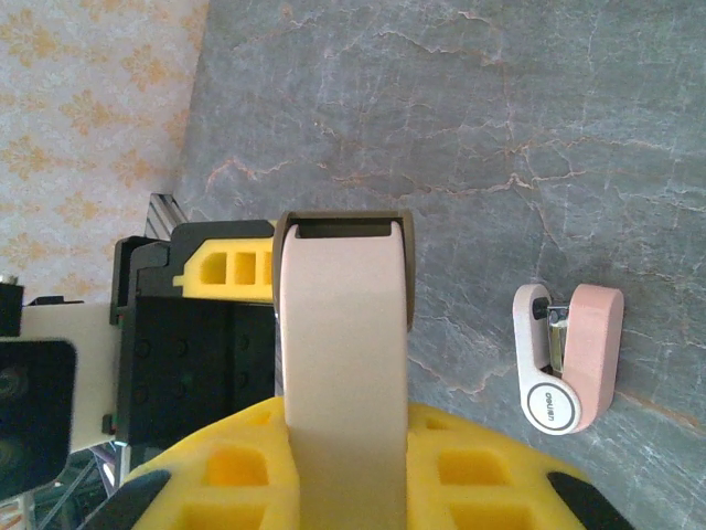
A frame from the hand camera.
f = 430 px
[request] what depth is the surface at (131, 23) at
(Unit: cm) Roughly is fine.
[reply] The surface at (131, 23) sits about 52cm away.
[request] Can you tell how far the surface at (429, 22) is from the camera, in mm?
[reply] Its depth is about 261mm.
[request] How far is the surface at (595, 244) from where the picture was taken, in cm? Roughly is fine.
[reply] 20cm from the camera.
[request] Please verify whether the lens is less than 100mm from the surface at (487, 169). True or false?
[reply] false
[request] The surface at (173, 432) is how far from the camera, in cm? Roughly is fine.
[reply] About 16cm from the camera.
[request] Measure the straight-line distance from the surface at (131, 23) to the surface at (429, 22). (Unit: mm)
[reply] I get 437mm.
